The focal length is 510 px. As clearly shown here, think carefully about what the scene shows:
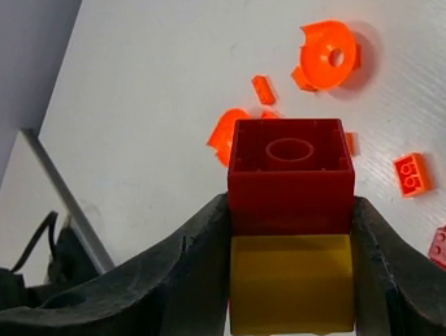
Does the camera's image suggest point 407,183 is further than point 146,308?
Yes

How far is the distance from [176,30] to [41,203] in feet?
1.077

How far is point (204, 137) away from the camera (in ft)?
1.525

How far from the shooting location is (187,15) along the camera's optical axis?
19.28 inches

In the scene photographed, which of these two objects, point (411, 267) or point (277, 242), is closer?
point (411, 267)

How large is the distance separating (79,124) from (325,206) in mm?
561

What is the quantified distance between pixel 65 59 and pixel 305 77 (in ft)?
1.417

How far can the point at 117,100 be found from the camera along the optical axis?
0.583 meters

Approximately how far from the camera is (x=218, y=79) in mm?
452

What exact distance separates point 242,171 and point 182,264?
37 millimetres

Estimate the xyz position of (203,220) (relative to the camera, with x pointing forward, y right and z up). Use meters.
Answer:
(0.124, -0.004, -0.012)

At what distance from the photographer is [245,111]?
416 mm

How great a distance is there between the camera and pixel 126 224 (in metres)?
0.560

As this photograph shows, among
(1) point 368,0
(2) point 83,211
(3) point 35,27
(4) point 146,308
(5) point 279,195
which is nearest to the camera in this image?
(4) point 146,308

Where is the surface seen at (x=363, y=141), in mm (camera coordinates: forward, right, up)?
(335, 94, 18)

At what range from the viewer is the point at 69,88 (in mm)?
676

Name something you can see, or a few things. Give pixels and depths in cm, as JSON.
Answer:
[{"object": "yellow brick", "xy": [291, 286], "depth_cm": 12.7}]

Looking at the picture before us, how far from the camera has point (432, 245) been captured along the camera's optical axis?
0.276m
